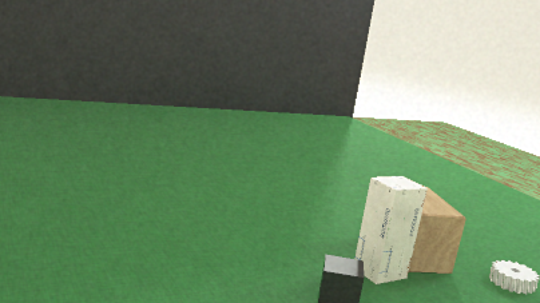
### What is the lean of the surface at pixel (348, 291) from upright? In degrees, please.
0°

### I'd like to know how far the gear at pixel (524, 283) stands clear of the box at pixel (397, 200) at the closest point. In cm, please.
8.3 centimeters

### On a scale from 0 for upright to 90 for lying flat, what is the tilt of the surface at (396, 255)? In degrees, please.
0°

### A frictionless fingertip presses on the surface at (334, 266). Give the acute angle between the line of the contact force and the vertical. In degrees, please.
1°

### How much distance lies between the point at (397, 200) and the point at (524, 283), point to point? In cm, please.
14.7 centimeters

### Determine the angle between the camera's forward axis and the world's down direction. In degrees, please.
76°

